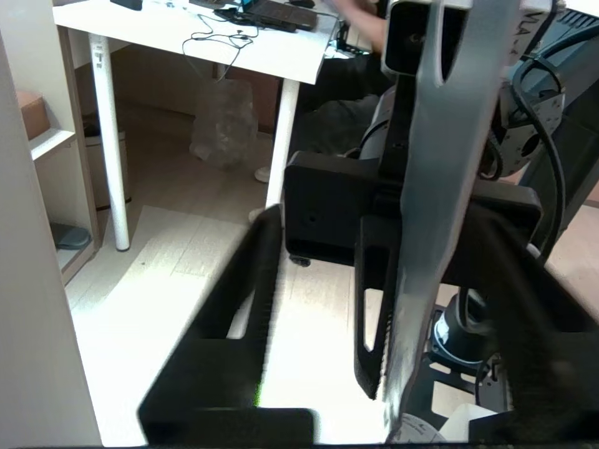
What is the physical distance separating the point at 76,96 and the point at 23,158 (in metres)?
0.931

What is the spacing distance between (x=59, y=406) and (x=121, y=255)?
3.336 ft

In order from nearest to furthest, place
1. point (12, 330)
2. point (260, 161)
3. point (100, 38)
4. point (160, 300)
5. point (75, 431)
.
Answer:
point (12, 330)
point (75, 431)
point (100, 38)
point (160, 300)
point (260, 161)

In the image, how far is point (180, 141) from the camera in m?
2.088

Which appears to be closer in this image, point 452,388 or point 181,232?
point 452,388

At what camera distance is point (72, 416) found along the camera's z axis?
1.601ft

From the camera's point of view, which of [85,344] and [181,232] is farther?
[181,232]

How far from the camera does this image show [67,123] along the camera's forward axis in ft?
3.774

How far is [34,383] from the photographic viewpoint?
0.415 meters

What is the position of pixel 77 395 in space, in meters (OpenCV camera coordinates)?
(-0.251, 0.195, 0.484)

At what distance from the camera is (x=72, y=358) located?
450 mm

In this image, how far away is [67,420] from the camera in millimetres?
483

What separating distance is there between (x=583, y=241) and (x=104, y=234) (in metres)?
2.268

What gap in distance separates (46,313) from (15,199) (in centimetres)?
12.3

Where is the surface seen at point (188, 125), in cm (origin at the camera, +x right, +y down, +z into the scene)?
(-58.3, -52.7, 223.5)

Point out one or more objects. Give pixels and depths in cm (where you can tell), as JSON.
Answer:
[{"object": "sign", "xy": [440, 156]}, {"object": "white desk", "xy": [221, 37], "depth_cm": 102.8}]

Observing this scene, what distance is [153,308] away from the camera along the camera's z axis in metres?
1.270

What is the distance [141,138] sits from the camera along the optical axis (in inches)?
80.33
